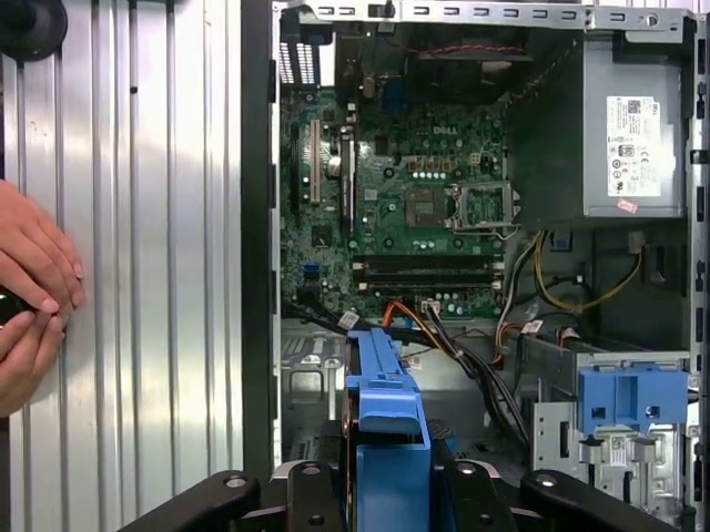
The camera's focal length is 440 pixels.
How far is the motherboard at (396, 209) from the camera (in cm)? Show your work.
Actual size: about 20.6 cm
Edge pixels: (394, 298), (400, 109)
Size in the image = sqrt((400 - 394)^2 + (298 - 109)^2) = 189 px
Distance from the camera = focal length * actual size / size in the image = 440 * 20.6 / 189 = 48.0 cm
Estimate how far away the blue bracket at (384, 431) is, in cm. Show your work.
Actual size: about 2.0 cm
Edge pixels: (360, 433), (426, 428)
Size in the image = sqrt((426 - 360)^2 + (433 - 428)^2) = 66 px
Distance from the camera = focal length * actual size / size in the image = 440 * 2.0 / 66 = 13.3 cm
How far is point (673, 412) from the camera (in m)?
0.334
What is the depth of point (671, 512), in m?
0.344
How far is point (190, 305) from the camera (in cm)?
48.5
